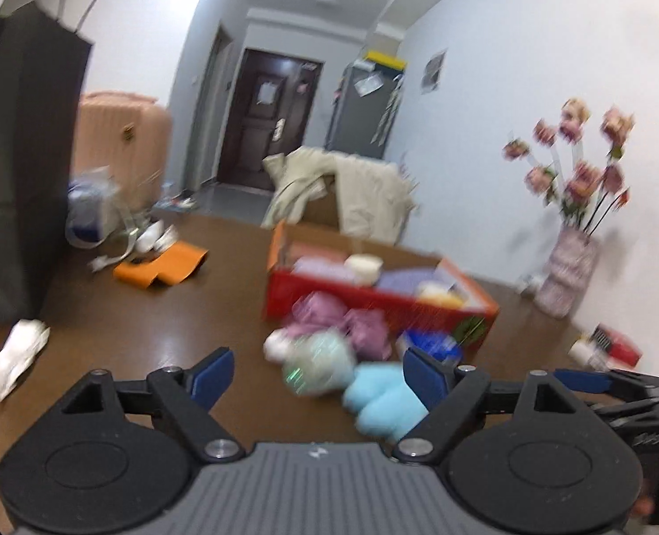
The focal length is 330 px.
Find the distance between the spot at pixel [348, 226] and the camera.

roughly 1249 mm

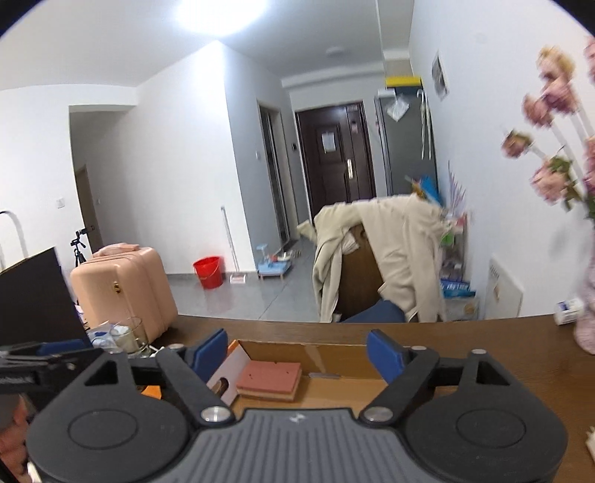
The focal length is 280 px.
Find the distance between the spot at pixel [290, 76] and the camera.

roughly 3716 mm

